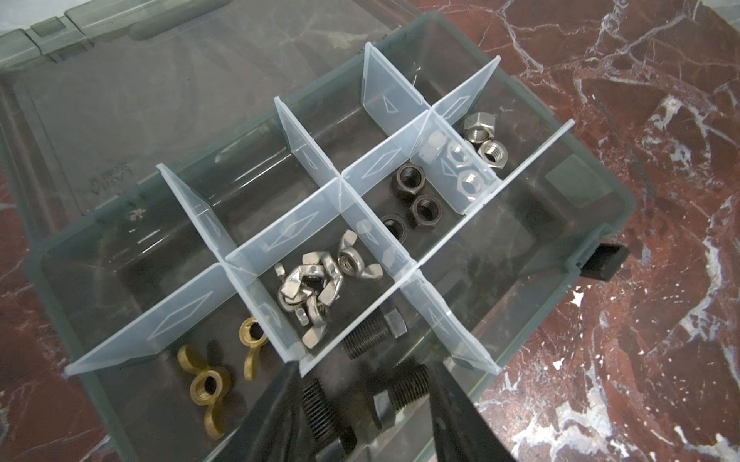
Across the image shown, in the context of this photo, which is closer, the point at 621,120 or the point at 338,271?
the point at 338,271

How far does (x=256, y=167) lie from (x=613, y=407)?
0.299 metres

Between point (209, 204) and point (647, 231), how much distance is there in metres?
0.354

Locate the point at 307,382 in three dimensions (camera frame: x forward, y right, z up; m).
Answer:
(0.160, -0.038, -0.088)

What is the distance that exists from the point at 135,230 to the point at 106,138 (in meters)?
0.098

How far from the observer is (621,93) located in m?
0.266

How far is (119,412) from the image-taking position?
11.6 centimetres

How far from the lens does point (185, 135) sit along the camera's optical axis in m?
0.207

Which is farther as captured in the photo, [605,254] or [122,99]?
[122,99]

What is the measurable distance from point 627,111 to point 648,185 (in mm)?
77

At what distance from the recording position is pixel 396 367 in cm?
17.2

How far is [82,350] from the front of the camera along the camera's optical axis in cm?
12.1

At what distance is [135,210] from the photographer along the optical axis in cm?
14.8

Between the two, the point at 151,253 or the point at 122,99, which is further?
the point at 122,99

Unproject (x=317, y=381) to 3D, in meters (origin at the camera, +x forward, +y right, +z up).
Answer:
(0.157, -0.031, -0.086)

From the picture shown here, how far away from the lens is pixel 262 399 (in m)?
0.075

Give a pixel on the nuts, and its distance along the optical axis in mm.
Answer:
(480, 139), 219 mm

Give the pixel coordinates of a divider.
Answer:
[296,351]

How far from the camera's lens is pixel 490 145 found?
21.3 cm
